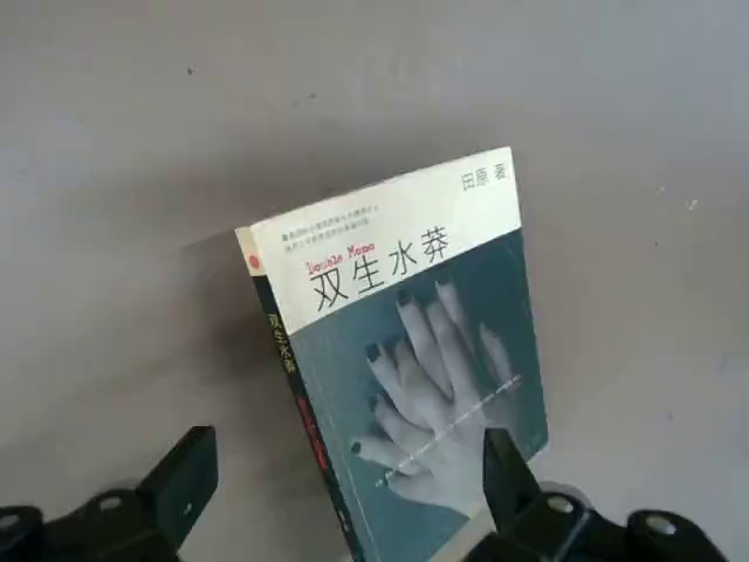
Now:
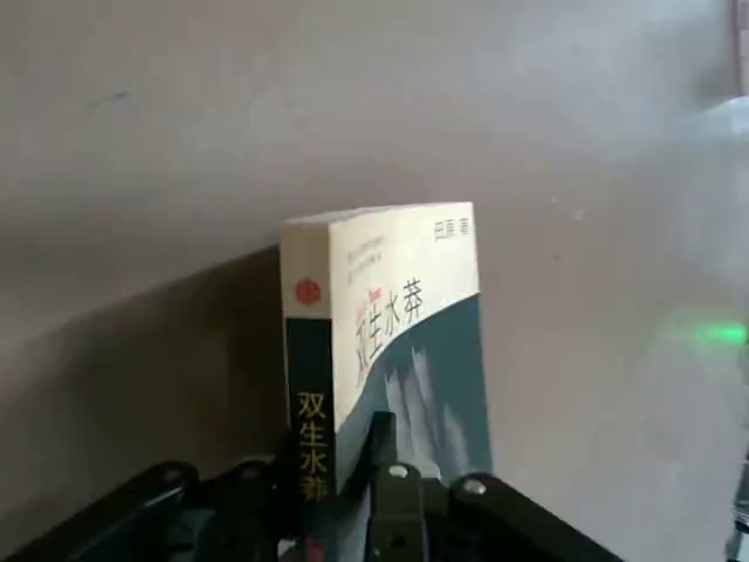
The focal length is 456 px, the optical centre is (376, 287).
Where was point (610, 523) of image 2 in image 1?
[669, 503]
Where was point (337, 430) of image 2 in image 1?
moved
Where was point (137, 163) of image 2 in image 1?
[316, 141]
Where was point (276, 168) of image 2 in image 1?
[406, 148]
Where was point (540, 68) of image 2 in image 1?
[673, 60]
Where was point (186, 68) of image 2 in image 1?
[354, 76]
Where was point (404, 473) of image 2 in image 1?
on the gripper
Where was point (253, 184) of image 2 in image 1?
[388, 159]
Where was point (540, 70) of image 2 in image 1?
[673, 62]
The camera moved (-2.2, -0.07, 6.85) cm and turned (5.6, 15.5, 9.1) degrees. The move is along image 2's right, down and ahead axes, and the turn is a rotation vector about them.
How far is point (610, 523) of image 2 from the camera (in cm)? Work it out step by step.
Match in image 1: (669, 503)
Lens distortion: small
Without the rotation = (669, 503) rotated by (-5.6, -15.5, -9.1) degrees = (556, 491)
Shift in x = 556 − 610 = -54 px
Pixels from centre = 556 − 376 = 180 px
Depth = (focal length × move right − pixels from centre × move ahead) / shift = (456 × (-2.2) − 180 × 6.85) / (-54) = (-1003.2 − 1233) / (-54) = -2236.2 / (-54) = 41.4 cm
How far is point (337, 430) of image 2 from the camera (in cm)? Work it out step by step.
Match in image 1: it moved, so can't triangulate
Estimated depth ≈ 11.4 cm
